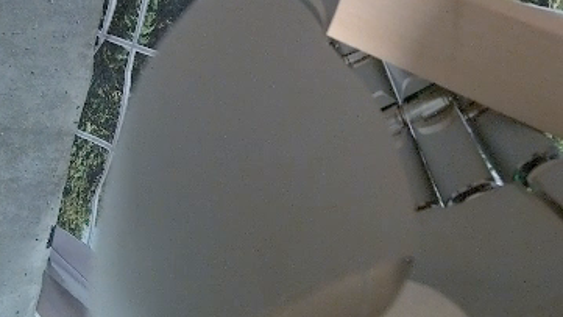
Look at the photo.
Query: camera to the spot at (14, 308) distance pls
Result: roughly 99.8 centimetres
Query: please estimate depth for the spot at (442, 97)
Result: roughly 11.7 centimetres
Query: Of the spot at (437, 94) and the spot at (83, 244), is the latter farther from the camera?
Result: yes
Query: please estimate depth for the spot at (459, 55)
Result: roughly 10.7 centimetres
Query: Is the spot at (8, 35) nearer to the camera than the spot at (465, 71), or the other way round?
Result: the spot at (465, 71)
